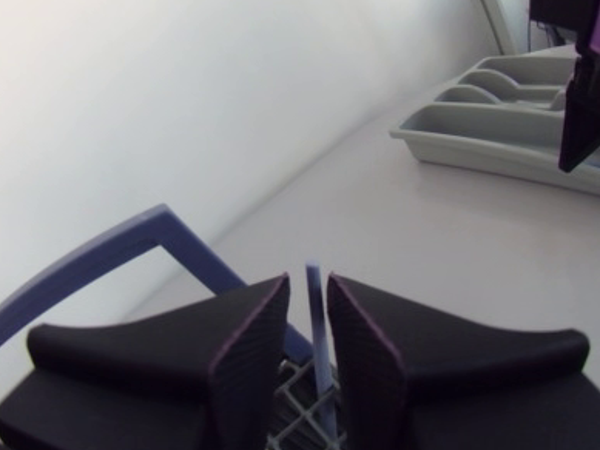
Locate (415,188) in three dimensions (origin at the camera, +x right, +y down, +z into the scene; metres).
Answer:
(0.149, -0.045, 0.431)

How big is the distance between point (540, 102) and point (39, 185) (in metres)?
0.802

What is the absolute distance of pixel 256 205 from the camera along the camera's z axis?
664 mm

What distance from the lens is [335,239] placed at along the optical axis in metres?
0.435

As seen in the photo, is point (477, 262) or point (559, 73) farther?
point (559, 73)

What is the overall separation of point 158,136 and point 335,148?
0.346 metres

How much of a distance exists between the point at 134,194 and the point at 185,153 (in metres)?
0.115

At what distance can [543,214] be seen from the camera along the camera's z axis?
27.3 cm

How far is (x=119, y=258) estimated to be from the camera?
11.1cm

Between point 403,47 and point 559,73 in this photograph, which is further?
point 403,47

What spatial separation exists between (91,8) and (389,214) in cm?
58.5

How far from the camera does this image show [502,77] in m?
0.455

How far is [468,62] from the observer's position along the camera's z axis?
3.002 feet

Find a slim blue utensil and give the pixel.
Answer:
[315,335]

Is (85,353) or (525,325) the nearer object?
(85,353)

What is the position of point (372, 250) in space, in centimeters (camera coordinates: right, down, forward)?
(7.9, 2.9, 37.9)

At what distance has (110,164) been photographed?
51.7cm

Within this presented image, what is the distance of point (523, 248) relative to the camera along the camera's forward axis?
26.2 cm
